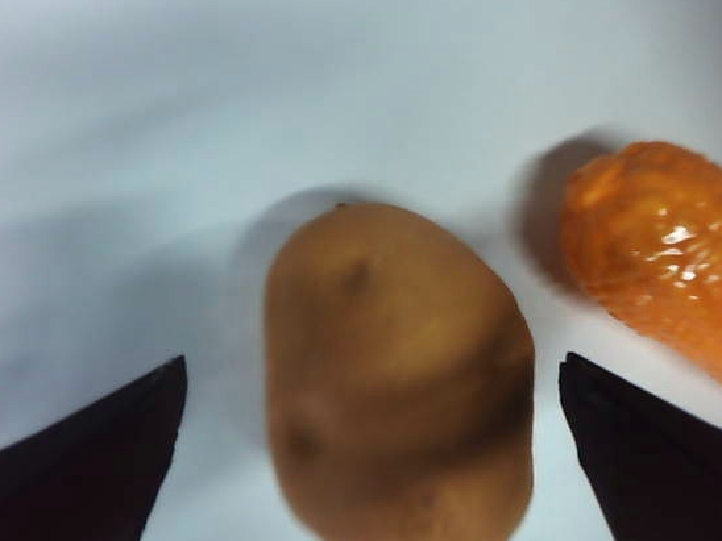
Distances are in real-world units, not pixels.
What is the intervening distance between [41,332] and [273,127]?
9.0 centimetres

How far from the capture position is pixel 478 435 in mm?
126

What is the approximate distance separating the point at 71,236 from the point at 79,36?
5.9 centimetres

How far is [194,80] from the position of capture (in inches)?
7.14

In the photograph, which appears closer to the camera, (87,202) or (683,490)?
(683,490)

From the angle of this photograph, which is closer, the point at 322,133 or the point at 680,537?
the point at 680,537

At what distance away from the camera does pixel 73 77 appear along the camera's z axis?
0.177 m

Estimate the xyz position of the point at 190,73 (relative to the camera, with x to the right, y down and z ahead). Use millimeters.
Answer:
(-51, -60, 181)

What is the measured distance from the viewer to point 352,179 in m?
0.187

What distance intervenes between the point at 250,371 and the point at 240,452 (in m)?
0.024

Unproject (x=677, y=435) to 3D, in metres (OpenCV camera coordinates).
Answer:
(0.049, 0.026, 0.093)

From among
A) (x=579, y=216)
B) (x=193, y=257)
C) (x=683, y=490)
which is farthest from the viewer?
(x=193, y=257)

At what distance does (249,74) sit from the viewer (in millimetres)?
183

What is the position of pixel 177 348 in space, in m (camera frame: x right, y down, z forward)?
(-0.054, 0.023, 0.180)

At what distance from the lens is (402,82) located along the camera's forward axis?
189mm

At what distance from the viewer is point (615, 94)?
7.77 inches

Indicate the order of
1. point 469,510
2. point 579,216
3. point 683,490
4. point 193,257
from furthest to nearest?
point 193,257
point 579,216
point 469,510
point 683,490

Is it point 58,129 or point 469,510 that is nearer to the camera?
point 469,510

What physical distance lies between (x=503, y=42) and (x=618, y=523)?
5.76 inches

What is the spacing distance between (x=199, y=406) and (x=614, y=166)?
5.32 inches

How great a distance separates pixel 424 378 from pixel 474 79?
11.0 centimetres

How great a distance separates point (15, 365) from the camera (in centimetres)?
17.4

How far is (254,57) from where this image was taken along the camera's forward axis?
184 millimetres
